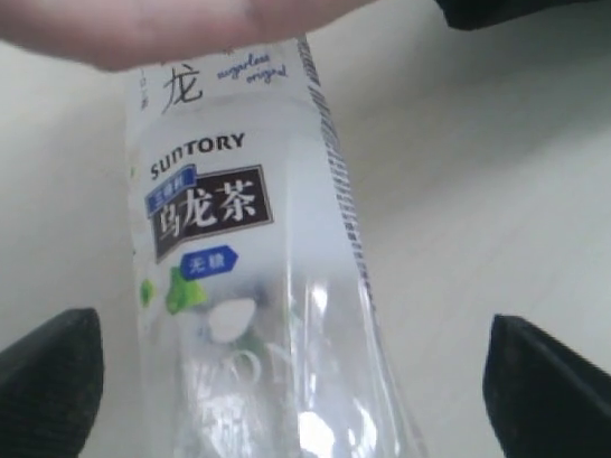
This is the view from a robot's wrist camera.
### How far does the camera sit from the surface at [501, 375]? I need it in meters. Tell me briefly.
From where the picture was taken, the surface at [501, 375] is about 0.114 meters away.

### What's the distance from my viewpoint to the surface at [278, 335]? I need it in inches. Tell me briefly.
Along the camera's viewing axis, the surface at [278, 335] is 4.6 inches out.

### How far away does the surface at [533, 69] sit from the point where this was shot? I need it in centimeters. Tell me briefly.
In camera coordinates, the surface at [533, 69] has a depth of 23.9 centimeters.

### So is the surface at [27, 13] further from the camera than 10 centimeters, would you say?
No

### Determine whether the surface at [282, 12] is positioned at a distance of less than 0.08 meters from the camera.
No

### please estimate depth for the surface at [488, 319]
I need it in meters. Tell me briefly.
The surface at [488, 319] is at a depth of 0.189 meters.

